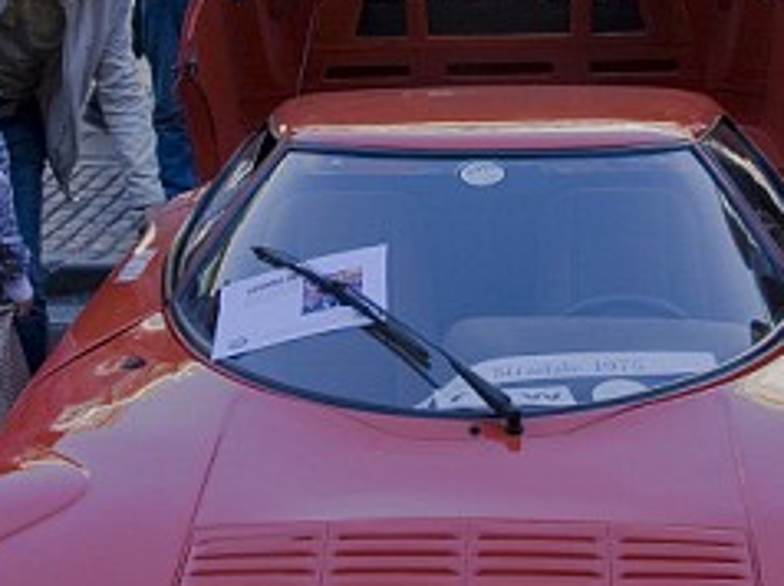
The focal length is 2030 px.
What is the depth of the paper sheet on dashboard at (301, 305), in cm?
381.4
